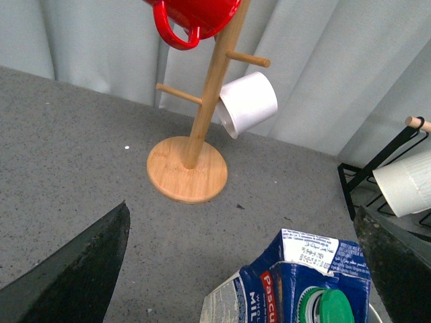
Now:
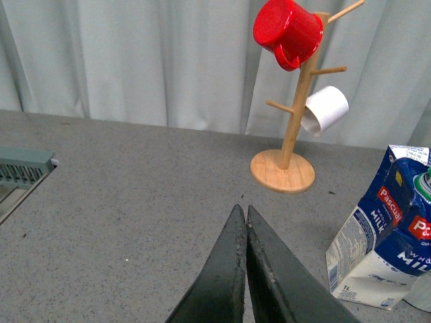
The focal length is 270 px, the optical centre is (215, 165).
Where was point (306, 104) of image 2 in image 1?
[221, 95]
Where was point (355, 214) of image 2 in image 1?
[234, 280]
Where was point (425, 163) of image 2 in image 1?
[327, 266]
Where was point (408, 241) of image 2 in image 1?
out of view
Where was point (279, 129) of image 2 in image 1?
hidden
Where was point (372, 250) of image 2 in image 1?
out of view
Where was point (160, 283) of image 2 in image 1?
out of view
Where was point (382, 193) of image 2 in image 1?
[266, 279]
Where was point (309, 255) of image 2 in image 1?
[183, 300]
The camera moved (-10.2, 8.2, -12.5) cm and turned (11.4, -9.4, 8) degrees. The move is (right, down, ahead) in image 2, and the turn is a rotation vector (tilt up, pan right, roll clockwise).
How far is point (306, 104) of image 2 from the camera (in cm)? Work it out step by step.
Match in image 1: (221, 95)
Lens distortion: small
Without the rotation = (221, 95) rotated by (-11.4, 9.4, -8) degrees = (259, 146)
Shift in x = 259 - 306 = -47 px
Pixels from centre = 259 - 215 = 44 px
Depth = (focal length · move right - pixels from centre · move ahead) / shift = (270 · (-10.2) - 44 · (-12.5)) / (-47) = (-2754 - (-550)) / (-47) = -2204 / (-47) = 46.9 cm
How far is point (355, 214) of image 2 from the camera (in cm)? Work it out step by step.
Match in image 1: (234, 280)
Lens distortion: small
Without the rotation = (234, 280) rotated by (-11.4, 9.4, -8) degrees = (307, 348)
Shift in y = 348 - 214 = 134 px
Pixels from centre = 348 - 165 = 183 px
Depth = (focal length · move down - pixels from centre · move ahead) / shift = (270 · 8.2 - 183 · (-12.5)) / 134 = (2214 - (-2287.5)) / 134 = 4501.5 / 134 = 33.6 cm
